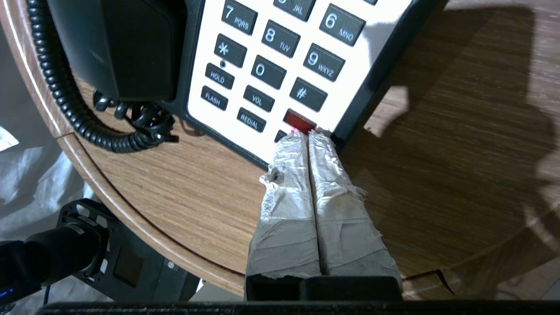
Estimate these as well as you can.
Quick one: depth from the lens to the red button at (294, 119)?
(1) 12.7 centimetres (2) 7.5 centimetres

(1)

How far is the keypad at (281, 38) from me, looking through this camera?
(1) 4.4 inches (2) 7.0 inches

(1)

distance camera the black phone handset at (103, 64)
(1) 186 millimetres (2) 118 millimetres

(2)

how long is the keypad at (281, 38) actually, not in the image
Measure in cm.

1.4 centimetres

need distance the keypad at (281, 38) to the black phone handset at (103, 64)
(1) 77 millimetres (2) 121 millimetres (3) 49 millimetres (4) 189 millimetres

(1)

